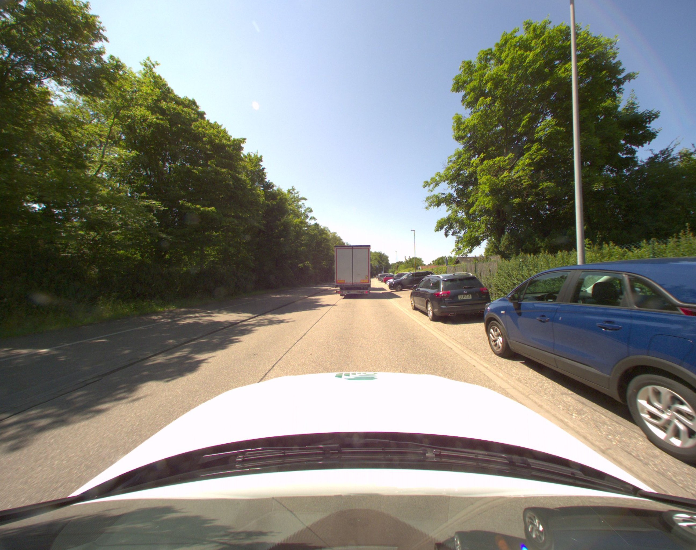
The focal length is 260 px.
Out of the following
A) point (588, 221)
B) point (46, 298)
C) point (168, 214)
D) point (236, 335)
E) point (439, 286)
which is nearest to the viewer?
point (236, 335)

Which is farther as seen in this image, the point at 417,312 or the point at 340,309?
the point at 340,309

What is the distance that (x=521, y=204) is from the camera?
14119mm

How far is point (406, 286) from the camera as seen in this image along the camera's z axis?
79.7 ft

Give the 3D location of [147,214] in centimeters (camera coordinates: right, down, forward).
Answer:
(-789, -224, 1000)

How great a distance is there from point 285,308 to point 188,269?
9.89 m

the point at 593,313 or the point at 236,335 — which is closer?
the point at 593,313

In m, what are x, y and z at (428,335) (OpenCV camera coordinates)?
(1.92, 1.54, 6.58)

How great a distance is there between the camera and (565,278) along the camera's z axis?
129 inches

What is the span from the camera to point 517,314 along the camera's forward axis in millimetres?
4060

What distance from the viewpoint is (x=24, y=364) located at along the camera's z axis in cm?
496

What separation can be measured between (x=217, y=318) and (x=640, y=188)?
2097cm

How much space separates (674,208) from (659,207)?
167 centimetres

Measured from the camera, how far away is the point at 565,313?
3.07m

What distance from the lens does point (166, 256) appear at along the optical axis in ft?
55.1

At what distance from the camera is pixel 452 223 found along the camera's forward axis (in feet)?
62.1

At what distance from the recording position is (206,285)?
1766 cm

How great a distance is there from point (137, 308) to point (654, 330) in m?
15.7

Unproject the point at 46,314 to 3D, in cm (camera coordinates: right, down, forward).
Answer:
(-1098, 145, 932)

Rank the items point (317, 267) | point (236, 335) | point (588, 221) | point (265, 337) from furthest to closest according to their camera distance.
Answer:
point (317, 267), point (588, 221), point (236, 335), point (265, 337)

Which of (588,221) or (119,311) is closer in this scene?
(119,311)

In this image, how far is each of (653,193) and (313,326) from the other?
662 inches

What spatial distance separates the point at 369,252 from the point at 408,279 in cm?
761
